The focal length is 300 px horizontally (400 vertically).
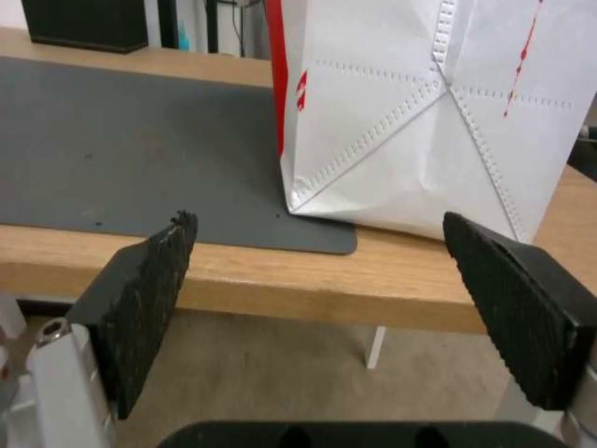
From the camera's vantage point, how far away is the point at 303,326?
138.1 centimetres

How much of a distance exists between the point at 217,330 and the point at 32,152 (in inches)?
42.43

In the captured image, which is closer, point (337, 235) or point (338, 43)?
point (338, 43)

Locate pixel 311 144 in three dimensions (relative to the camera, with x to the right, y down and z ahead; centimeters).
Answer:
(1.0, -4.9, 25.1)

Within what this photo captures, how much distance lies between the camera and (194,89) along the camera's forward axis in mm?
532

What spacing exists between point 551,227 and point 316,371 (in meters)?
1.038

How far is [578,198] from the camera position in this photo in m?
0.395

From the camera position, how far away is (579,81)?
209 mm

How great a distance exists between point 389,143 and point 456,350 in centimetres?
142.1

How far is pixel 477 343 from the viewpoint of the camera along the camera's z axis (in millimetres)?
1408

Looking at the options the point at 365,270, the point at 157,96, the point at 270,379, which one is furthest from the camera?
the point at 270,379

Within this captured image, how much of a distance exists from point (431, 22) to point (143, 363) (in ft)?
0.745

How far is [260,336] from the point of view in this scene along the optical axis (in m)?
1.322

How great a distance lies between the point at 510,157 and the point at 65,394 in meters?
0.278

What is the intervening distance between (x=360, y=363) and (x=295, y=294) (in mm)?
1160

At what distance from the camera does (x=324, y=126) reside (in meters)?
0.244

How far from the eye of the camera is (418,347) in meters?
1.380

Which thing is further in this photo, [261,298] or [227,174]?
[227,174]

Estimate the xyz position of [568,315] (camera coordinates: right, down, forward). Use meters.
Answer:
(0.068, 0.018, 0.075)

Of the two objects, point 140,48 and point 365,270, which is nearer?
point 365,270

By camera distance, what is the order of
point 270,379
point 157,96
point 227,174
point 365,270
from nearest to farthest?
1. point 365,270
2. point 227,174
3. point 157,96
4. point 270,379

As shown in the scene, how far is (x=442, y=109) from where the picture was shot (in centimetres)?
22.4

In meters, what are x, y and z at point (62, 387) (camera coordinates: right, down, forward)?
(-0.049, 0.026, 0.062)
